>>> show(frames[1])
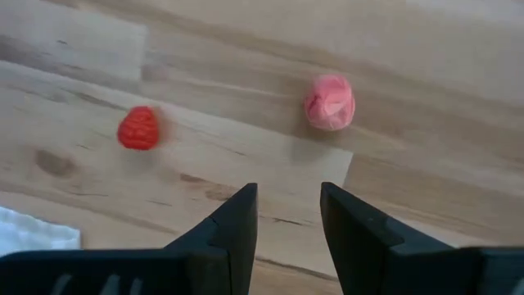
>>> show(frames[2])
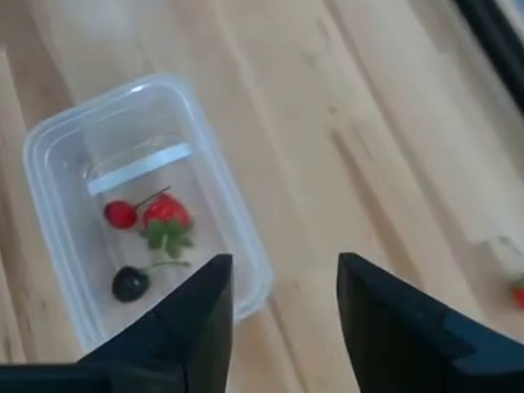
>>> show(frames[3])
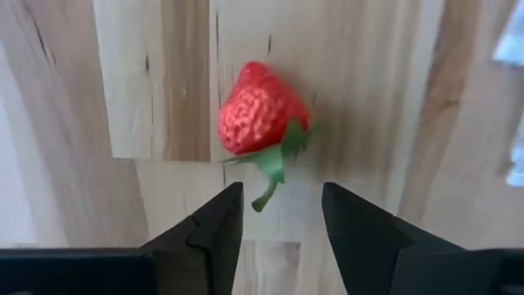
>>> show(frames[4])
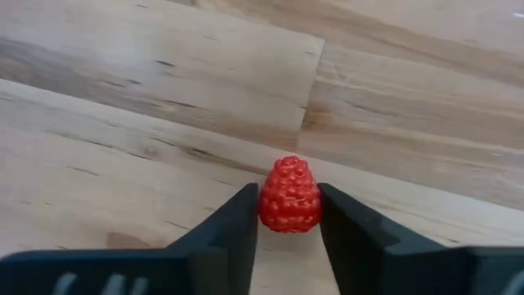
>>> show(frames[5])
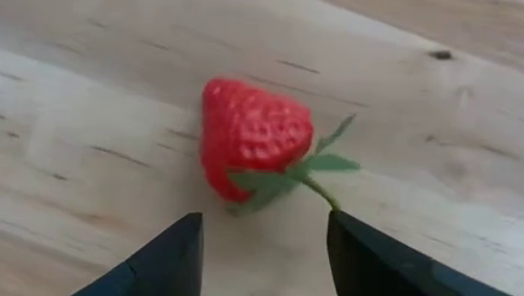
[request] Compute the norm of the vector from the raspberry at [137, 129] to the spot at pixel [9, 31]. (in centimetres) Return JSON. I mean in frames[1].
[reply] {"result_cm": 11.7}
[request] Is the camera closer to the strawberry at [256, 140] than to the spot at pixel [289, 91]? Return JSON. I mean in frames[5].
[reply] {"result": true}
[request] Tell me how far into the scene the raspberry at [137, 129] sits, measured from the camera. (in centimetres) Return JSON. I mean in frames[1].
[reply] {"result_cm": 16.0}
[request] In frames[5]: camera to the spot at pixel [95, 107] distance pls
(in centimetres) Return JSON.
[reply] {"result_cm": 12.2}
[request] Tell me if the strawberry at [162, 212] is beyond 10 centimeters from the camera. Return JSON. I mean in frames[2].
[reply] {"result": true}
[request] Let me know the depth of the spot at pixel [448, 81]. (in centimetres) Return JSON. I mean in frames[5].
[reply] {"result_cm": 13.0}
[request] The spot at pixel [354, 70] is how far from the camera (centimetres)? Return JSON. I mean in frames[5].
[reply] {"result_cm": 12.7}
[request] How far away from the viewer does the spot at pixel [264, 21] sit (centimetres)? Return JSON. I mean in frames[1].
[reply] {"result_cm": 15.4}
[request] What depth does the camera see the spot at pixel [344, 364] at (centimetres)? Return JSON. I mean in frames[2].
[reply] {"result_cm": 30.5}
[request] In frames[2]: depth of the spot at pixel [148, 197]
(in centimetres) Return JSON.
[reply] {"result_cm": 33.7}
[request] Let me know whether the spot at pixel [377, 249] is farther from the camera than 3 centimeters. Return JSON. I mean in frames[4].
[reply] {"result": true}
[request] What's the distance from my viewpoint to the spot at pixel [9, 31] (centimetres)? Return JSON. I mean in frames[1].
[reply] {"result_cm": 17.7}
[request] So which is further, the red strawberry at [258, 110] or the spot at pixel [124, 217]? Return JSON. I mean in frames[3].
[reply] {"result": "spot at pixel [124, 217]"}
